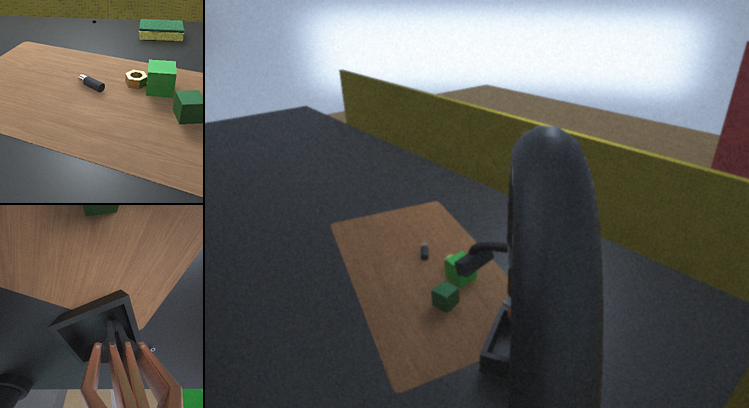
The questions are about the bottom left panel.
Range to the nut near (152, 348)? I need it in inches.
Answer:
Approximately 6 inches.
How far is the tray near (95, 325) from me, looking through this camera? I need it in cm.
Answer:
The camera is 14 centimetres from the tray near (95, 325).
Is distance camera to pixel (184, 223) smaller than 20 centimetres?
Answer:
yes
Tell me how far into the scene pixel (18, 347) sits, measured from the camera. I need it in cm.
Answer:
The camera is 16 centimetres from pixel (18, 347).
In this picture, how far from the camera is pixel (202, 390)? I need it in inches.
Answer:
45 inches, roughly.
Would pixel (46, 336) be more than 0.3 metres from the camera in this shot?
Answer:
no
